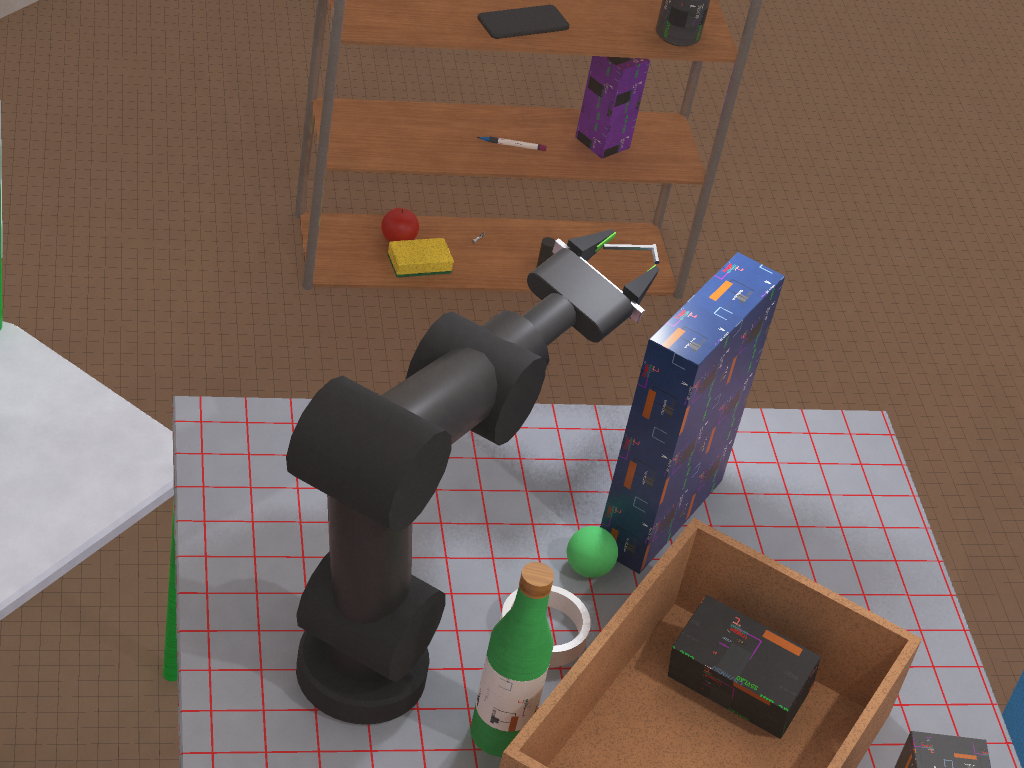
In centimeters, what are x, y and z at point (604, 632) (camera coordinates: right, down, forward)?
(8.9, 23.9, 201.3)

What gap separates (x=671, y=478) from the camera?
2.165m

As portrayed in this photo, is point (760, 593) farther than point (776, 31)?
No

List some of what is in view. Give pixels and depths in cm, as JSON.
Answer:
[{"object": "box", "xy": [688, 408], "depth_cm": 208.8}]

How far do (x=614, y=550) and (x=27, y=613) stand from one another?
1.339 meters

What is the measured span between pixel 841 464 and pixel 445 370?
636 millimetres

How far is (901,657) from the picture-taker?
2.048 metres

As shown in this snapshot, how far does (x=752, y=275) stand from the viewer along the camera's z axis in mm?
2163

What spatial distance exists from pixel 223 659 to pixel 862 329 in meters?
2.242

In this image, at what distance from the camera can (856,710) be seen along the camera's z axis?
214.5cm

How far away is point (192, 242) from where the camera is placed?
3943mm

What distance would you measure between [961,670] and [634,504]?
1.280ft

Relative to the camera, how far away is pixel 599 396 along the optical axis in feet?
12.455

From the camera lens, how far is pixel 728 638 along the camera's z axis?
209.2 centimetres

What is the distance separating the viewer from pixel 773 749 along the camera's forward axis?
6.856 feet

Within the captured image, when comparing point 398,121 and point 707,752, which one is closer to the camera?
point 707,752

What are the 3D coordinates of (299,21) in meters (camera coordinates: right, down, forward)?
(-0.463, -0.790, 4.557)

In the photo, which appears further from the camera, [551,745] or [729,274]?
[729,274]
